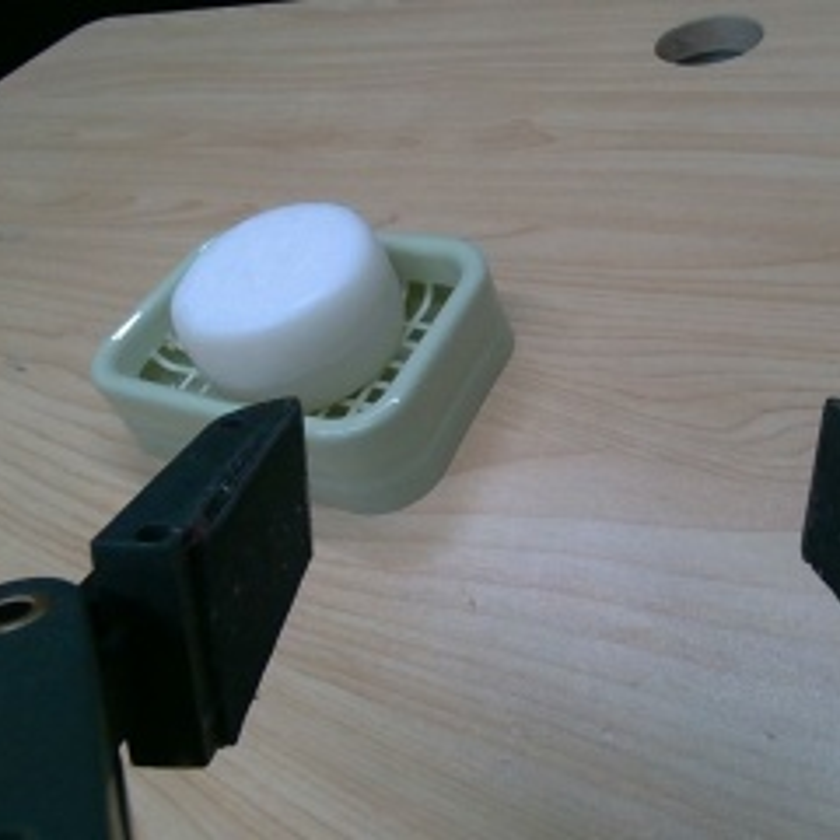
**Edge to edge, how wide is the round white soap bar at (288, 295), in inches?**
about 2.4 inches

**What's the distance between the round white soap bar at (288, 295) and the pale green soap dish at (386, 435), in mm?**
about 48 millimeters

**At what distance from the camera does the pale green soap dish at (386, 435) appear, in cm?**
about 19.9 centimeters

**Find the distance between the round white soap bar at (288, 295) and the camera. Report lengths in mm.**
about 207 millimeters

